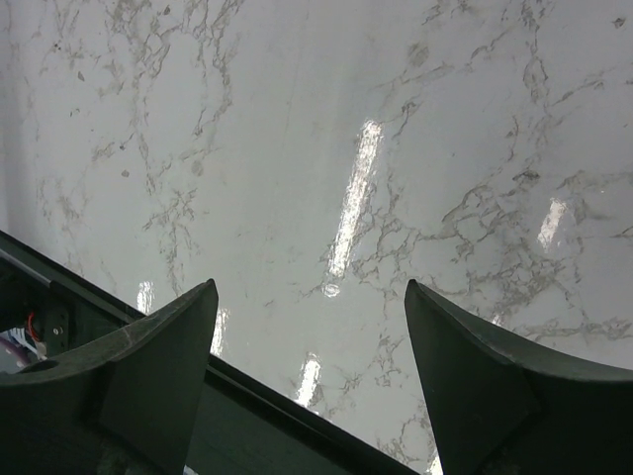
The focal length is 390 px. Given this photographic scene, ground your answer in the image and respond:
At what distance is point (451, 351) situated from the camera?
100mm

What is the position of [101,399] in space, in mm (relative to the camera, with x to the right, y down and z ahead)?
(-39, 29, 70)

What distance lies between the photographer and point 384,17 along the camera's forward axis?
0.769 ft

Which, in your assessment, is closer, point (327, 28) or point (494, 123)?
point (494, 123)

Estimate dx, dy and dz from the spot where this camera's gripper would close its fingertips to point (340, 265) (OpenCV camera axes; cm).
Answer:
(2.1, -0.1, 13.4)

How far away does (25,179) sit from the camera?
452 millimetres

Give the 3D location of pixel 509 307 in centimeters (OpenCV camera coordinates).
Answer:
(12.0, 4.2, 23.5)

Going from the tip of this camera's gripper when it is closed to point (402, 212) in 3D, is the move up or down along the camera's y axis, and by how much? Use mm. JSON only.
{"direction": "up", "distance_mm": 38}

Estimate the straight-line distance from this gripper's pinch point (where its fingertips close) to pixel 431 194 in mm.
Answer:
130

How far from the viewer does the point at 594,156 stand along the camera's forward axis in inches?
7.92

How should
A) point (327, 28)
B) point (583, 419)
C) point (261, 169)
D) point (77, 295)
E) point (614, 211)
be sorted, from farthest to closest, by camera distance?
1. point (77, 295)
2. point (261, 169)
3. point (327, 28)
4. point (614, 211)
5. point (583, 419)

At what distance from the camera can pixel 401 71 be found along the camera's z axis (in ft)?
0.776

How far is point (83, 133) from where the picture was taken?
38.6cm

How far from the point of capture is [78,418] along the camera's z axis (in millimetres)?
63

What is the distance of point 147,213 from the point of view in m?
0.366

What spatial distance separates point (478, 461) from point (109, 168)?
0.397m

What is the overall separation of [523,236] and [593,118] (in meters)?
0.070

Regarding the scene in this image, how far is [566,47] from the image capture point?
19.7 cm

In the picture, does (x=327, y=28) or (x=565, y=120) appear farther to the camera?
(x=327, y=28)

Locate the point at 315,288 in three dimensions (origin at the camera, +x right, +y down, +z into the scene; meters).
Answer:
(0.000, 0.038, 0.297)

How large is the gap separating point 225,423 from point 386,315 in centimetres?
20.9

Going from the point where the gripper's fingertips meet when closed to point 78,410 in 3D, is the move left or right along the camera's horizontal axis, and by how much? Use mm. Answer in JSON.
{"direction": "left", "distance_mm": 37}

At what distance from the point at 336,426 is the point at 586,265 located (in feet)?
0.716

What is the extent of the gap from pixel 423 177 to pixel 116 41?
0.297m

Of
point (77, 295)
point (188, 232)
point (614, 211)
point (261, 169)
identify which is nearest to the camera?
point (614, 211)

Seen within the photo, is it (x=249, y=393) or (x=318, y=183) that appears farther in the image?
(x=249, y=393)

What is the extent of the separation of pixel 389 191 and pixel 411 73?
0.073 meters
